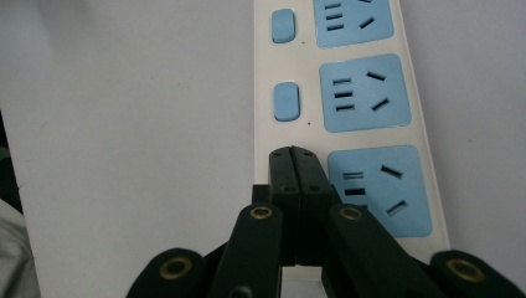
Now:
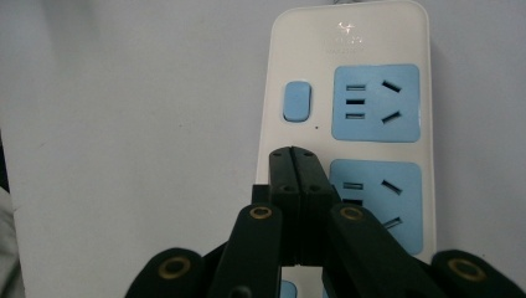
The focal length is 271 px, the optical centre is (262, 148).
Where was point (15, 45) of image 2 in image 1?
[14, 44]
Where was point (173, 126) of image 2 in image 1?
[169, 85]
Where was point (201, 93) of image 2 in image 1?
[193, 55]
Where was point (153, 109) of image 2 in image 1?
[149, 75]
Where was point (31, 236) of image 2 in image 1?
[37, 207]
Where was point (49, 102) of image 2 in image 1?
[49, 87]
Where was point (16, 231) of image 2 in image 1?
[22, 205]
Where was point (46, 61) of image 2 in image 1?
[45, 53]
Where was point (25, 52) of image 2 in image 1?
[24, 49]
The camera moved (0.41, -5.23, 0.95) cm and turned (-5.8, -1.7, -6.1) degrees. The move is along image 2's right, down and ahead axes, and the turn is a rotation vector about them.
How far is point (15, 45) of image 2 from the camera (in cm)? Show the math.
Same point in image 1: (14, 44)
Lens distortion: small
Without the rotation = (14, 44) rotated by (5.8, 1.7, 6.1) degrees = (31, -12)
Shift in y = -12 - 45 = -57 px
Pixels from centre = -12 - 148 = -160 px
Depth = (focal length * move down - pixels from centre * move ahead) / shift = (271 * (-5.23) - (-160) * 0.95) / (-57) = (-1417.33 - (-152)) / (-57) = -1265.33 / (-57) = 22.2 cm
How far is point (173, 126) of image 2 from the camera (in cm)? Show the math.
Same point in image 1: (169, 85)
Lens distortion: small
Without the rotation = (169, 85) rotated by (5.8, 1.7, 6.1) degrees = (184, 47)
Shift in y = 47 - 126 = -79 px
Pixels from centre = 47 - 148 = -101 px
Depth = (focal length * move down - pixels from centre * move ahead) / shift = (271 * (-5.23) - (-101) * 0.95) / (-79) = (-1417.33 - (-95.95)) / (-79) = -1321.38 / (-79) = 16.7 cm
